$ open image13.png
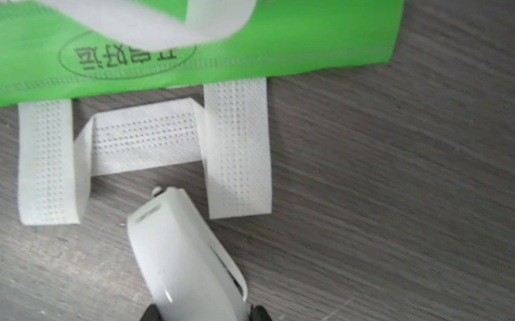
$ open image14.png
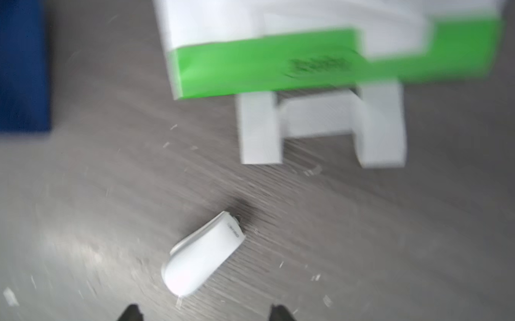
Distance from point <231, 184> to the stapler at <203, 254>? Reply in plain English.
Approximately 2.1 in.
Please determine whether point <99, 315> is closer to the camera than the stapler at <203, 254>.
Nope
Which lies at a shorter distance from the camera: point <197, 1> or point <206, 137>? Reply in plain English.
That's point <197, 1>.
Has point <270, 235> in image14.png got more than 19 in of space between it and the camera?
Nope
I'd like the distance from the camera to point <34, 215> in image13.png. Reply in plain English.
3.6 in.
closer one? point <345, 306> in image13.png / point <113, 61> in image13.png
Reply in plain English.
Point <113, 61> in image13.png is nearer the lens.
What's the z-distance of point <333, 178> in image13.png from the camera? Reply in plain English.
Maybe 4.6 in.
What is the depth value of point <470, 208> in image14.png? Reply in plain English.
Roughly 7.8 in from the viewpoint.
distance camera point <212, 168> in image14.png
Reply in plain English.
It's 7.4 in away.
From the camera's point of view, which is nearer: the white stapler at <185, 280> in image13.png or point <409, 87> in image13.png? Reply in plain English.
The white stapler at <185, 280> in image13.png is the nearer one.
